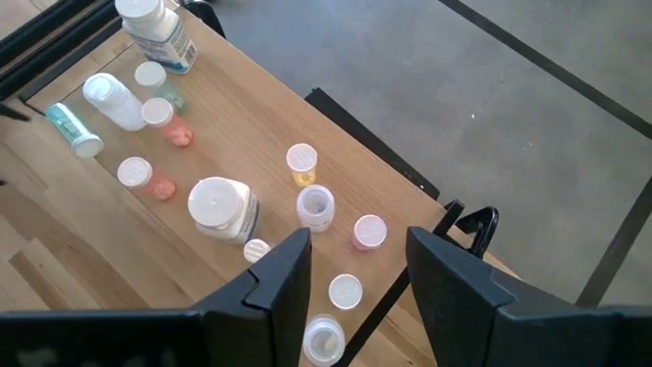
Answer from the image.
- Looking at the gripper, is the dozen medicine bottles near column 218, row 208 off to its left or its right?
1: left
2: right
- 1
- In the direction the gripper is pointing, how far off is the dozen medicine bottles near column 218, row 208?
1: 13.3 centimeters
2: 20.3 centimeters
3: 31.0 centimeters
- 1
